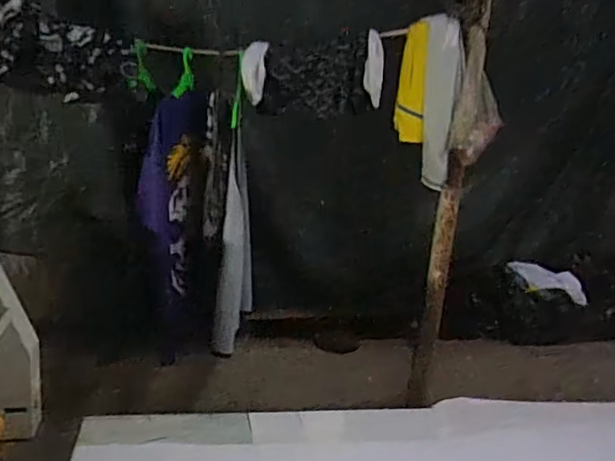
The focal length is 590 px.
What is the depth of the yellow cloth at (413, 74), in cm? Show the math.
Edges: (415, 22), (408, 143)
Real span ≈ 34.3 cm
Apparent span = √((415 − 408)² + (143 − 22)²) = 121 px
Depth = focal length × real span ÷ apparent span = 590 × 34.3 ÷ 121 = 167.2 cm
